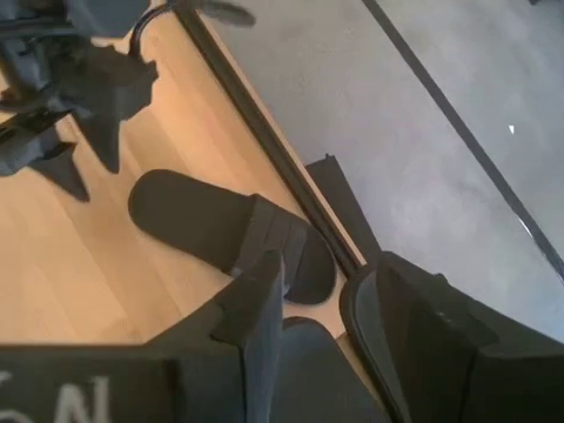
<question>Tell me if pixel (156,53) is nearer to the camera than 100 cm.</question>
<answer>yep</answer>
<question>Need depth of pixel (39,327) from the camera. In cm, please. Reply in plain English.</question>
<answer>It's 39.6 cm away.</answer>
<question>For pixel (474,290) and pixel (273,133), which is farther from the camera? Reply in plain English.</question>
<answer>The more distant is pixel (474,290).</answer>
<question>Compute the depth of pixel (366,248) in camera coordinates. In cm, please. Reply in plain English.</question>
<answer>Around 90.3 cm.</answer>
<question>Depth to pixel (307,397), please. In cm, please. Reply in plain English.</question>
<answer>Roughly 27.5 cm from the viewpoint.</answer>
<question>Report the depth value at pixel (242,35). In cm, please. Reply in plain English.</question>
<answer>Around 155.9 cm.</answer>
